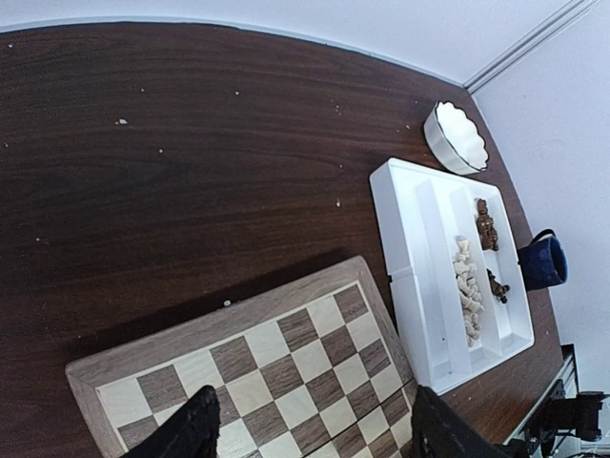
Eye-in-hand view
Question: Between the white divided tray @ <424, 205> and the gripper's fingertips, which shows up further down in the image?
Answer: The gripper's fingertips are further down in the image.

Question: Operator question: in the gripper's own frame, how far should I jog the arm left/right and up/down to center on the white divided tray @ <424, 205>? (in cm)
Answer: It's 14.6 cm right and 4.5 cm down.

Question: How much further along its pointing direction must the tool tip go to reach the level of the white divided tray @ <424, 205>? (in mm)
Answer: Around 337 mm forward.

